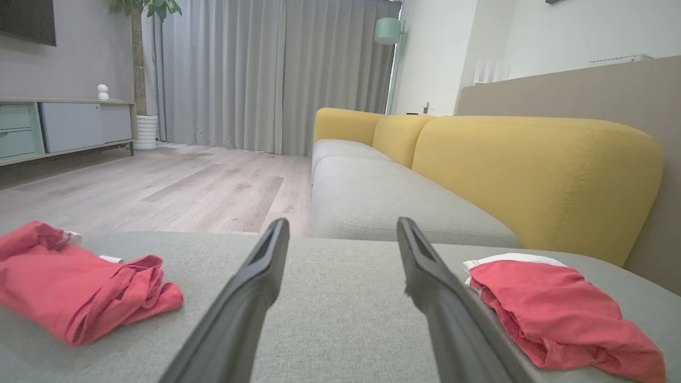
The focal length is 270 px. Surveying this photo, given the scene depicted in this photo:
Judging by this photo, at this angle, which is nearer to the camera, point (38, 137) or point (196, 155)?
point (38, 137)

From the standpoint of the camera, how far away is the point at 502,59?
5.995 ft

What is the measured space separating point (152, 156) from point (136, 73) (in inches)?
34.10

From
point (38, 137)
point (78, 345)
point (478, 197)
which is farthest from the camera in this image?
point (38, 137)

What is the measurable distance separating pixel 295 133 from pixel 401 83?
1.477m

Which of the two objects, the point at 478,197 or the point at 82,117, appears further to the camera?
the point at 82,117

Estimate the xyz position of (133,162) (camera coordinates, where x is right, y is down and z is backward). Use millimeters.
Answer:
(-1815, -259, -2345)

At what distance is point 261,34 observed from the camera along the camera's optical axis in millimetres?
3344

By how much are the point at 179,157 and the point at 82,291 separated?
2878mm

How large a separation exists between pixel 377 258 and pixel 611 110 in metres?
1.029

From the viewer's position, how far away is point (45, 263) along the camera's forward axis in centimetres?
25.5

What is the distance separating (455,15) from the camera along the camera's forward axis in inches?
79.10

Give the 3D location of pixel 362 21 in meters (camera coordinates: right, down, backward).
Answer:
(0.280, -2.125, -3.442)

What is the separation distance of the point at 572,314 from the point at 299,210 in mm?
1520

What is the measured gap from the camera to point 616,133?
663 mm

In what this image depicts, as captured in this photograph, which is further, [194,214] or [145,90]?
[145,90]

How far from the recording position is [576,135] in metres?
0.701

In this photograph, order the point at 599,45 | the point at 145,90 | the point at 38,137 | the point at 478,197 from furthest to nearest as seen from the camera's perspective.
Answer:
1. the point at 145,90
2. the point at 38,137
3. the point at 599,45
4. the point at 478,197

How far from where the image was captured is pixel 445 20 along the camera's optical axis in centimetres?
218.6

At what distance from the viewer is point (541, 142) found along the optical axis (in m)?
0.791

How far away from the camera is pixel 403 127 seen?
6.435 ft

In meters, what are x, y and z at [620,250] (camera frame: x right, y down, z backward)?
(0.794, 0.166, -0.724)

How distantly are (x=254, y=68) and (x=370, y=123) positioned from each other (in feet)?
5.589
